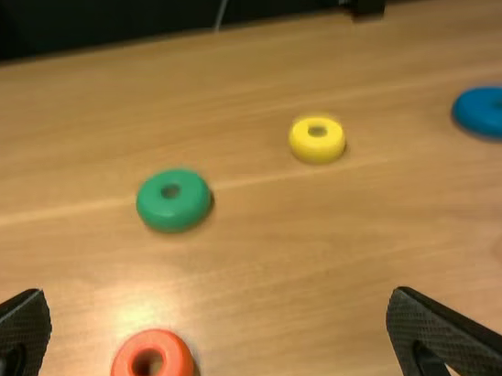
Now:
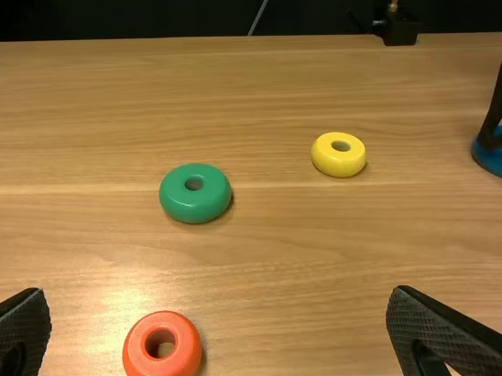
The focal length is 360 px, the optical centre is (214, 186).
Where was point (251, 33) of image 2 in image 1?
[218, 26]
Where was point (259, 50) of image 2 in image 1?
[227, 45]
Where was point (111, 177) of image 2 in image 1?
[87, 195]
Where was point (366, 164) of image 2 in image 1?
[346, 145]
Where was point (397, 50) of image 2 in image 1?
[366, 27]
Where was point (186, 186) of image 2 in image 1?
[163, 195]
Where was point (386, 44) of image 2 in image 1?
[354, 22]
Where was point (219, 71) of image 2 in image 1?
[188, 72]
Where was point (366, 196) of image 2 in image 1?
[350, 179]
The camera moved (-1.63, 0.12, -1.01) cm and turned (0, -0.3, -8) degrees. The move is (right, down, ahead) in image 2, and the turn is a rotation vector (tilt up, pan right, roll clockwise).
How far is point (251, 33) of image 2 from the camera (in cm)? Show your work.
Same point in image 1: (218, 26)
Lens distortion: small
Corrected for the turn = (218, 26) rotated by (0, 0.3, 8) degrees = (242, 28)
Disparity in x = 242 - 251 = -9 px, too small to triangulate
Depth by eye ~ 60.6 cm
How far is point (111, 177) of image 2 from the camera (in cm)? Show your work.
Same point in image 1: (87, 195)
Lens distortion: small
Corrected for the turn = (87, 195) rotated by (0, 0.3, 8) degrees = (89, 177)
Disparity in x = 89 - 111 = -22 px
Pixels from centre = 89 - 214 = -125 px
Depth = (focal length * move right - pixels from centre * move ahead) / disparity = (360 * (-1.63) - (-125) * (-1.01)) / (-22) = (-586.8 - 126.25) / (-22) = -713.05 / (-22) = 32.4 cm
